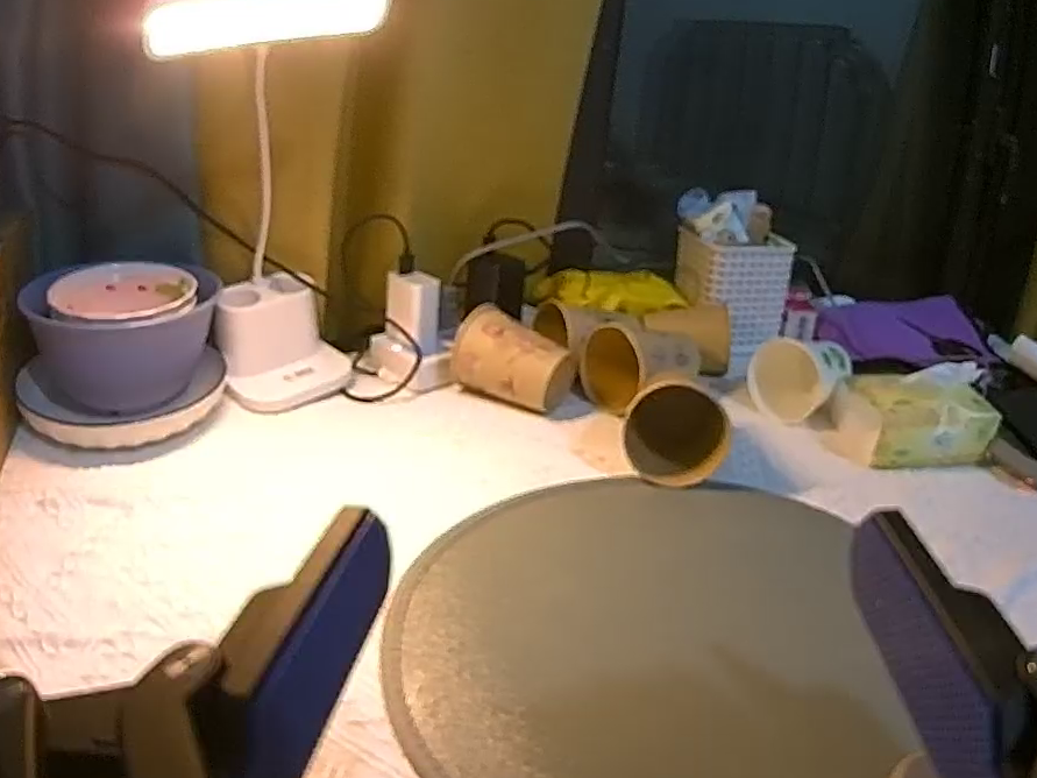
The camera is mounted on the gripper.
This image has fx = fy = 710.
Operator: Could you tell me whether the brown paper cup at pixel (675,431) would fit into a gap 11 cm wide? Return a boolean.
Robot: true
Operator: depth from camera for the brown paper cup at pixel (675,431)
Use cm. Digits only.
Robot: 48.7
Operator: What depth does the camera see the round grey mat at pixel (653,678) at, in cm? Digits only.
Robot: 30.7
